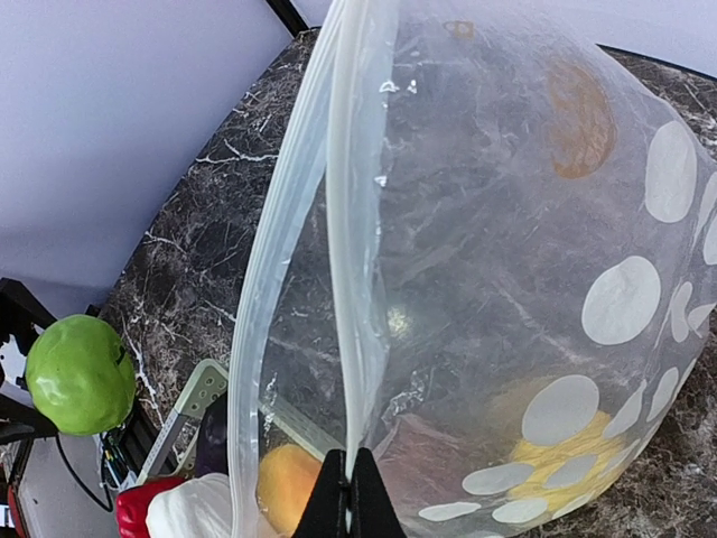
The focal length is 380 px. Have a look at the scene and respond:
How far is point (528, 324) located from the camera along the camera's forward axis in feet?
0.503

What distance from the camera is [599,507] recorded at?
0.672ft

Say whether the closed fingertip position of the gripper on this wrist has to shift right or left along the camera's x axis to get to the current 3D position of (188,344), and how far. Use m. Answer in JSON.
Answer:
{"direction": "left", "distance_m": 0.206}

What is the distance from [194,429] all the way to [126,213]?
44.2cm

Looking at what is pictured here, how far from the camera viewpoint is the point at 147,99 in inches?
22.85

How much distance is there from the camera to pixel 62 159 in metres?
0.506

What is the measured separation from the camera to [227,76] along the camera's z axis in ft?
2.226

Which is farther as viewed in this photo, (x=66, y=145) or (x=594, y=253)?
(x=66, y=145)

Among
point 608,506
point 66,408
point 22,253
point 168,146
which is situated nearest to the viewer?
point 66,408

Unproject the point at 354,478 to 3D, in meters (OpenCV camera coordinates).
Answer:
(0.001, 0.047, 0.078)

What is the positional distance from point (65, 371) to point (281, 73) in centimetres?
62.9

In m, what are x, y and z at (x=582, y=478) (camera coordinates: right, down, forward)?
(0.111, 0.099, 0.141)

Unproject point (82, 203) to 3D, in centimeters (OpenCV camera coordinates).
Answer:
(-46.9, -11.8, 55.9)

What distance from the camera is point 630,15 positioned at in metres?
0.304

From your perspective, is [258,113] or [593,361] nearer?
[593,361]

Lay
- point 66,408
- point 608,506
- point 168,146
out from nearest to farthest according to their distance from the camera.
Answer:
point 66,408 < point 608,506 < point 168,146

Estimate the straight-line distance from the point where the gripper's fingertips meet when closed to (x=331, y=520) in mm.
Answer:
32

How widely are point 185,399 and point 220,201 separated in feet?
1.076

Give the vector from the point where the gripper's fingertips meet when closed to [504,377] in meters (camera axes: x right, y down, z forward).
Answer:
(0.067, -0.006, 0.057)

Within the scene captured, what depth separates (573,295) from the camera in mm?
154

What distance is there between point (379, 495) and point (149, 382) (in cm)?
50.0

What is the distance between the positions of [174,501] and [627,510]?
1.027 ft

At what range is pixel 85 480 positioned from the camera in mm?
460

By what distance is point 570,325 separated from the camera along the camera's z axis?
0.500ft

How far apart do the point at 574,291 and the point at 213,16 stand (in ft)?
2.497

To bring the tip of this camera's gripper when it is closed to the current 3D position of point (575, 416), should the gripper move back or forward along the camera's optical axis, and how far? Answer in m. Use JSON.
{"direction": "forward", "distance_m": 0.051}

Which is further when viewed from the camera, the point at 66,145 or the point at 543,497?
the point at 66,145
